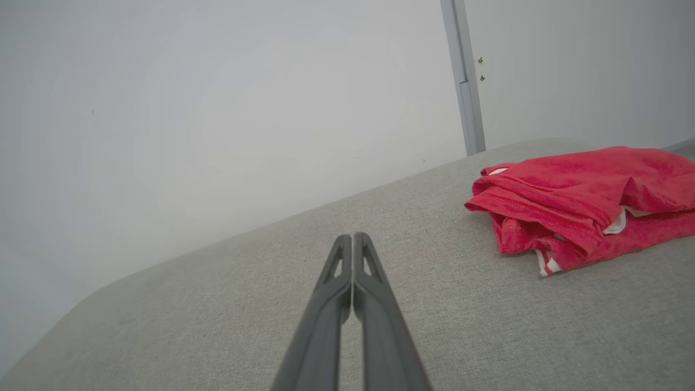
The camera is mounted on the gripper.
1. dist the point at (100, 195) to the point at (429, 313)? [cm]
83.2 cm
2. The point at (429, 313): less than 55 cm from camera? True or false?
true
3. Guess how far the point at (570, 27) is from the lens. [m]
0.611 m
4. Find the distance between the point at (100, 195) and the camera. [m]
0.663 m
